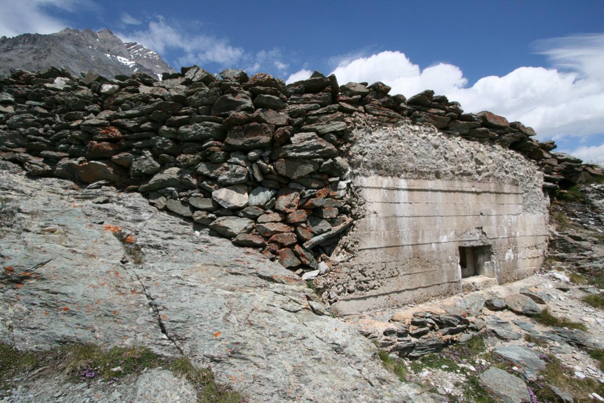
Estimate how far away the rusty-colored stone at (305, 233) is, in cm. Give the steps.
Endpoints: (296, 226), (310, 239)
Physical span ~ 32.9 cm
Apparent span = sqrt((310 - 296)**2 + (239 - 226)**2) = 19 px
Focal length ~ 310 px
Distance from the camera = focal length * physical span / apparent span = 310 * 32.9 / 19 = 536.8 cm
